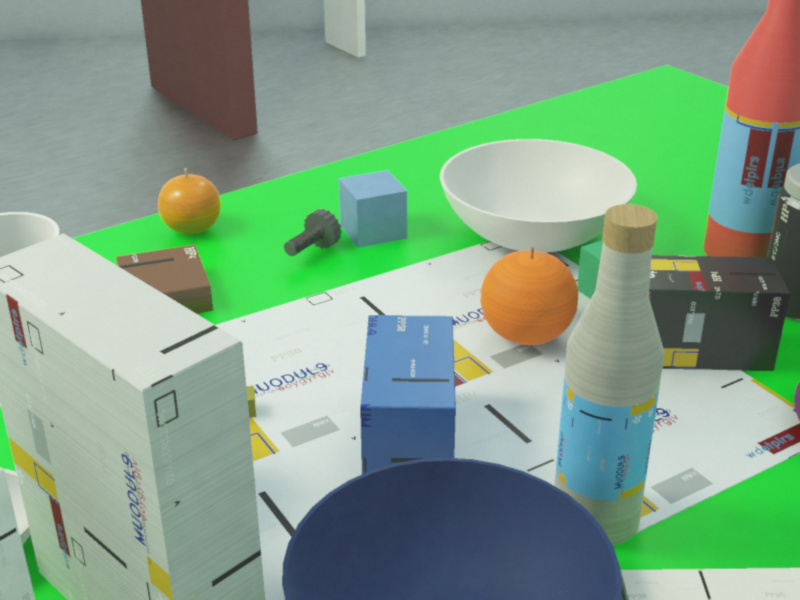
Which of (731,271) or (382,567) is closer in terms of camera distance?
(382,567)

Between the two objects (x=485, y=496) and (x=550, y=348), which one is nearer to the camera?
(x=485, y=496)

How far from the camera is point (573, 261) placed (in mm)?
1079

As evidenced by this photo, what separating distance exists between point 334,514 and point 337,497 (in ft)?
0.035

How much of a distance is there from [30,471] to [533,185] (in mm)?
669

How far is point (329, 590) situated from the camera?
2.218ft

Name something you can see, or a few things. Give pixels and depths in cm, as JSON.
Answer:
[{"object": "cube", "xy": [373, 208], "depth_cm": 108.7}]

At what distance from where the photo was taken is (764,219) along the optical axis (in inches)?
40.76

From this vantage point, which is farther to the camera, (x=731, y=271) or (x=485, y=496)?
(x=731, y=271)

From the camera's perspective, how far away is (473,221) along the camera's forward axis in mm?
1056

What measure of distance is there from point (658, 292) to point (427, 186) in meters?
0.402

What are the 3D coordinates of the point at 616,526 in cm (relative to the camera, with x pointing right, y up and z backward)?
(14.3, -14.9, -73.5)

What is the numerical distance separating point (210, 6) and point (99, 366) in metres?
2.558

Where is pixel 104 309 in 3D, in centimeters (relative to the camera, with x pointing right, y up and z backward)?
(-15.1, -0.5, -56.8)

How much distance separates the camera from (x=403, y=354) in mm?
807

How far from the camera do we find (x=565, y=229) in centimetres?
102.5

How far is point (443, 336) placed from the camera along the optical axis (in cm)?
82.8

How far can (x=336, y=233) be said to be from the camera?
1086 millimetres
